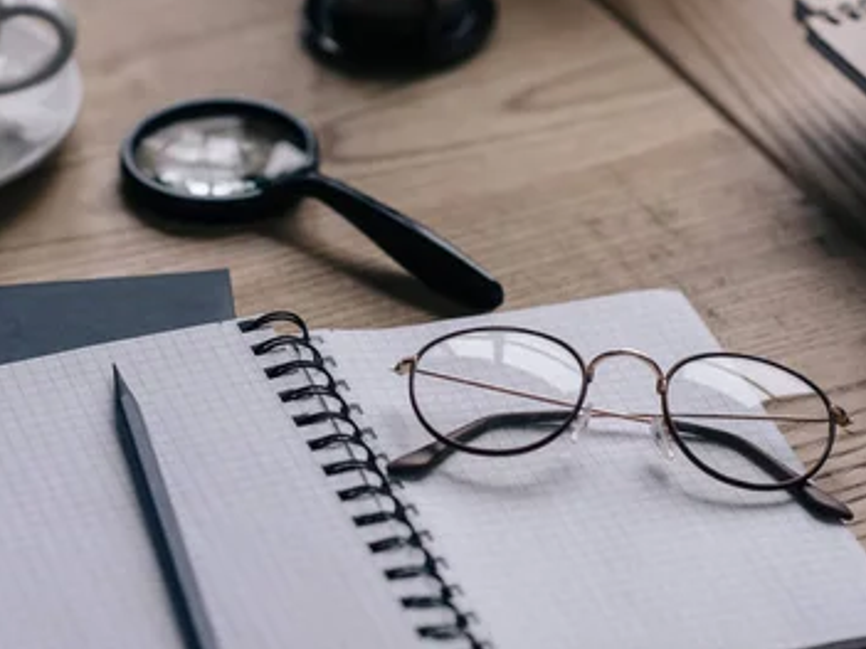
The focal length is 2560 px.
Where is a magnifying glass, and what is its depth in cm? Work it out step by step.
Position in the image: (270, 183)
Edges: (136, 129), (502, 292)
Size in pixels = √((502 - 136)² + (292 - 129)²) = 401 px
Real size ≈ 14.1 cm
Depth = focal length × real size / size in pixels = 2560 × 14.1 / 401 = 90.0 cm
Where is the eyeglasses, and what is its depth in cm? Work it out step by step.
Position in the image: (689, 420)
Edges: (398, 371), (847, 425)
Size in pixels = √((847 - 398)² + (425 - 371)²) = 452 px
Real size ≈ 13.9 cm
Depth = focal length × real size / size in pixels = 2560 × 13.9 / 452 = 78.7 cm
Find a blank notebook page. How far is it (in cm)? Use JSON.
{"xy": [94, 561], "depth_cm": 71.4}
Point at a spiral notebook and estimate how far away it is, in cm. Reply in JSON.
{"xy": [314, 544], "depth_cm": 72.3}
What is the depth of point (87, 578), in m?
0.71
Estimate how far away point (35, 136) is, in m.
0.91
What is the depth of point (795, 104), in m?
0.95
